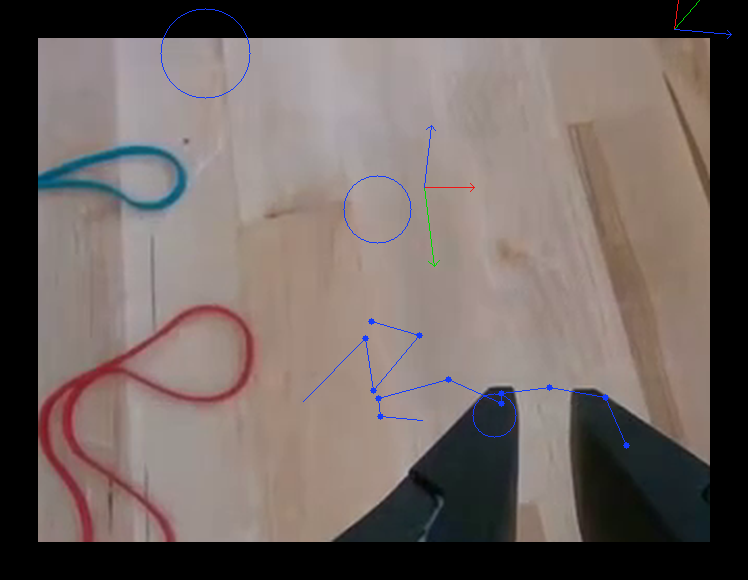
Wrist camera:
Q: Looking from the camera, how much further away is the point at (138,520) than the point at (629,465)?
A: Depth difference is 16.5 centimeters.
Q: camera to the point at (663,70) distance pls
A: The point at (663,70) sits about 25.8 centimeters away.
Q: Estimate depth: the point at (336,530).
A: It's 22.5 centimeters away.
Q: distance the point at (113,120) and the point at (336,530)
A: Around 19.0 centimeters, point to point.
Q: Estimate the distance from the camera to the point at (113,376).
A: Its depth is about 26.0 centimeters.
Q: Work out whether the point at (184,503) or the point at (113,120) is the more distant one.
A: The point at (113,120).
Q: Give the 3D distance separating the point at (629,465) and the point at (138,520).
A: ~20.5 centimeters
